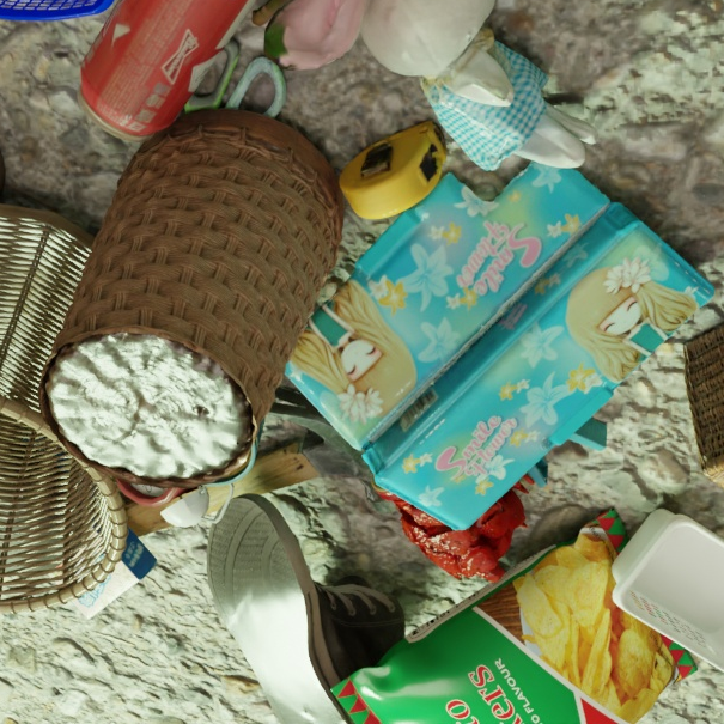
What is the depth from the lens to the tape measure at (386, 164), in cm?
67.4
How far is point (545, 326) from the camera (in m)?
0.654
